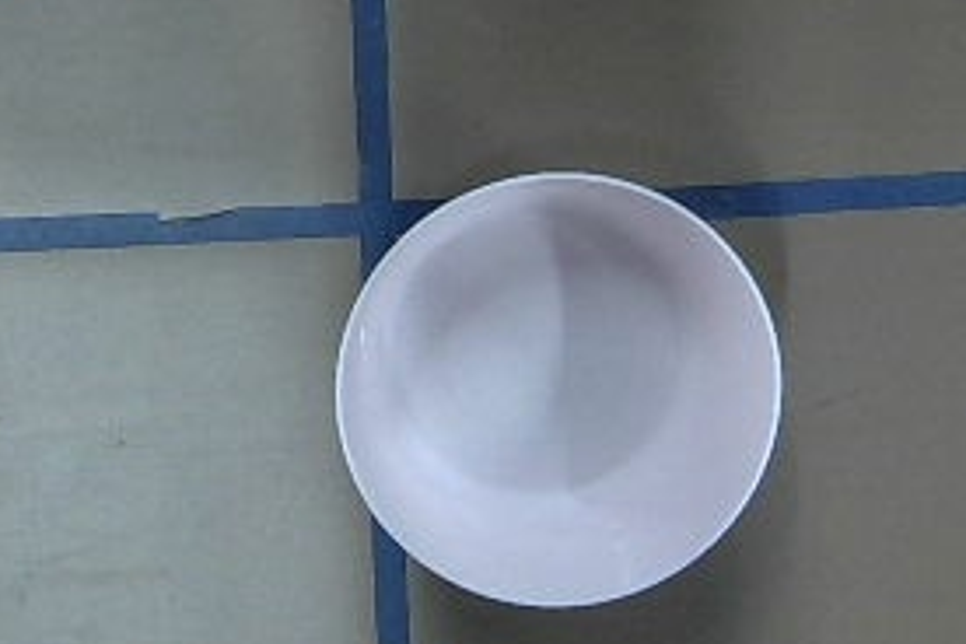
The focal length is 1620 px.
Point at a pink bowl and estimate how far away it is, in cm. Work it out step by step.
Location: (561, 390)
Opposite edges: (334, 390), (782, 390)
Apparent size = 782 − 334 = 448 px
Physical size ≈ 12.1 cm
Distance = focal length × physical size / apparent size = 1620 × 12.1 / 448 = 43.8 cm
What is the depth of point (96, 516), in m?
0.49
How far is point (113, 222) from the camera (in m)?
0.48
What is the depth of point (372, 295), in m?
0.45
